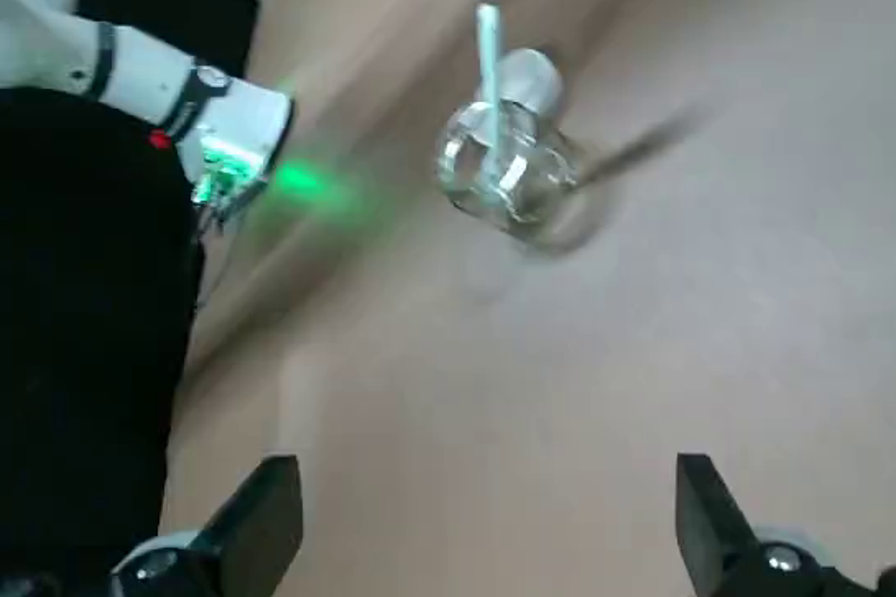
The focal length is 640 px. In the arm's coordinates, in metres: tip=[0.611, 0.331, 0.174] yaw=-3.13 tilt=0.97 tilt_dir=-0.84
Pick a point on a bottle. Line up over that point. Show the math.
Bottle: at (502, 175)
Where the gripper would land: (802, 523)
Offset right in the image ≈ -0.123 m
Offset up in the image ≈ 0.213 m
Image right, in the arm's axes = (cos(yaw), sin(yaw)) = (cos(-3.13), sin(-3.13)) = (-1.000, -0.012)
Image up, in the arm's axes = (-sin(yaw), cos(yaw)) = (0.012, -1.000)
Move = offset right * image right + offset up * image up = -0.123 * (-1.000, -0.012) + 0.213 * (0.012, -1.000) = (0.126, -0.212) m
New position = tip + move = (0.611, 0.331) + (0.126, -0.212) = (0.737, 0.119) m
Length of the move = sqrt(0.126^2 + (-0.212)^2) = 0.247 m
Lined up to begin with (within 0.02 m)? 0.247 >= 0.02, so no
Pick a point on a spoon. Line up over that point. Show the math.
Spoon: at (487, 55)
Where the gripper would land: (802, 523)
Offset right in the image ≈ -0.089 m
Offset up in the image ≈ 0.262 m
Image right, in the arm's axes = (cos(yaw), sin(yaw)) = (cos(-3.13), sin(-3.13)) = (-1.000, -0.012)
Image up, in the arm's axes = (-sin(yaw), cos(yaw)) = (0.012, -1.000)
Move = offset right * image right + offset up * image up = -0.089 * (-1.000, -0.012) + 0.262 * (0.012, -1.000) = (0.092, -0.261) m
New position = tip + move = (0.611, 0.331) + (0.092, -0.261) = (0.703, 0.070) m
Length of the move = sqrt(0.092^2 + (-0.261)^2) = 0.277 m
Lined up to begin with (within 0.02 m)? 0.277 >= 0.02, so no
